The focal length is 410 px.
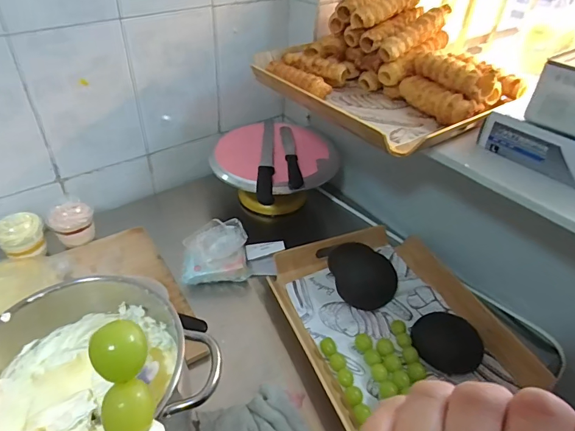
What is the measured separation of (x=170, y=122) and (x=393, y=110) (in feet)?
1.670

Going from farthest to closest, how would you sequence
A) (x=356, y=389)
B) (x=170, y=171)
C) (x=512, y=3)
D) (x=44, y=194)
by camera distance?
(x=512, y=3) → (x=170, y=171) → (x=44, y=194) → (x=356, y=389)

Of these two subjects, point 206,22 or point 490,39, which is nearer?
point 206,22

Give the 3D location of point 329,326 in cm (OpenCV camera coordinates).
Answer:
(7.2, 19.3, 71.6)

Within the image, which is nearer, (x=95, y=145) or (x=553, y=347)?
(x=553, y=347)

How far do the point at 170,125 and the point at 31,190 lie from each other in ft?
1.087

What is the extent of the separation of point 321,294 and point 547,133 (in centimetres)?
43.4

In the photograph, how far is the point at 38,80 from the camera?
72.7cm

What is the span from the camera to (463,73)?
2.153 ft

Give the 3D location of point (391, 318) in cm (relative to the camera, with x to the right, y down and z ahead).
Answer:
(18.2, 18.2, 73.9)

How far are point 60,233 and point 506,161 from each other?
804 millimetres

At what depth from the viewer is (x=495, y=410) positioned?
154 mm

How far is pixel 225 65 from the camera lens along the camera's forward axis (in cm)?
94.6

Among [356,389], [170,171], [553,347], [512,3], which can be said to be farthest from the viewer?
[512,3]

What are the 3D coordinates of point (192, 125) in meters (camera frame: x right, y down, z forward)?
(-0.235, -0.222, 0.984)

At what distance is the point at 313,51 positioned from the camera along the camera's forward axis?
0.876 meters

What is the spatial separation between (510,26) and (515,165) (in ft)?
2.582

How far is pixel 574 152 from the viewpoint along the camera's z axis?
565 millimetres

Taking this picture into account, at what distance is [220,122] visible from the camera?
1.028 m

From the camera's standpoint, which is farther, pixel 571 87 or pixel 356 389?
pixel 356 389

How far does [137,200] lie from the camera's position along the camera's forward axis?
998mm

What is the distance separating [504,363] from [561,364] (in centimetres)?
12.8

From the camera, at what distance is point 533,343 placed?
75.1 cm
